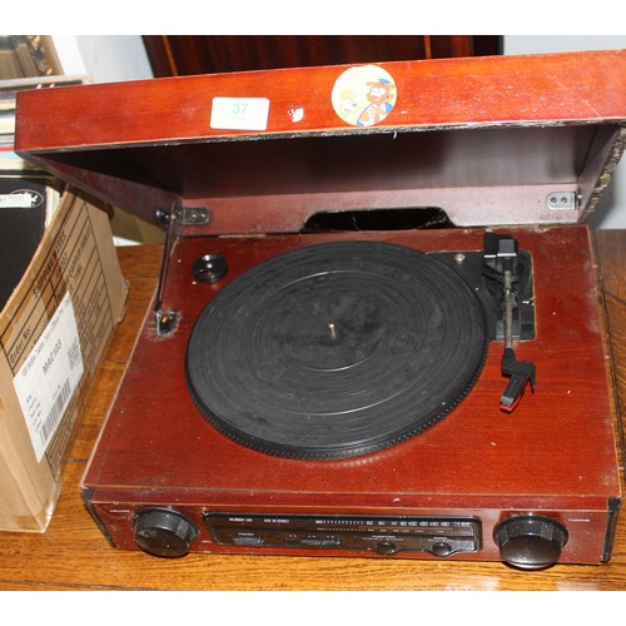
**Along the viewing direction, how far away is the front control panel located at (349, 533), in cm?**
Approximately 89.8 cm.

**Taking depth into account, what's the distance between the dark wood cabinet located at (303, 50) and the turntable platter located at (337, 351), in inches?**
Approximately 11.0 in.

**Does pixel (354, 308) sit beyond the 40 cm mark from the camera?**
Yes.

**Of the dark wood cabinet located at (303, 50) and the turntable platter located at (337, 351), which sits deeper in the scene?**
The dark wood cabinet.

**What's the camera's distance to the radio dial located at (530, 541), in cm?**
Approximately 86.6 cm.

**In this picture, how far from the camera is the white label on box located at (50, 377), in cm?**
Approximately 99.3 cm.

